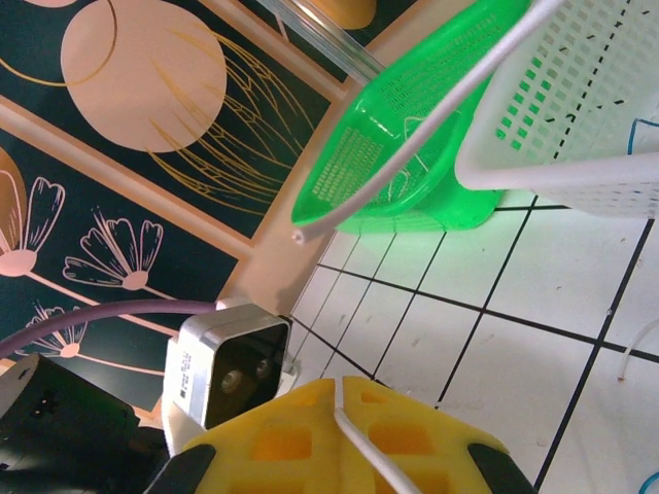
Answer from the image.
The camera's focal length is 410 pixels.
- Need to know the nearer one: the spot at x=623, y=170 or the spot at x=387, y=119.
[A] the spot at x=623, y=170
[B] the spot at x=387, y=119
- [A] the spot at x=623, y=170
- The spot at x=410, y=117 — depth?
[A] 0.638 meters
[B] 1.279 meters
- [A] 0.638 meters
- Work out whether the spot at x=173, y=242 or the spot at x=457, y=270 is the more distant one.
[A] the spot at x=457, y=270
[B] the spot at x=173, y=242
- [B] the spot at x=173, y=242
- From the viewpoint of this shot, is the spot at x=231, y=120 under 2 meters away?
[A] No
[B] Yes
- [B] Yes
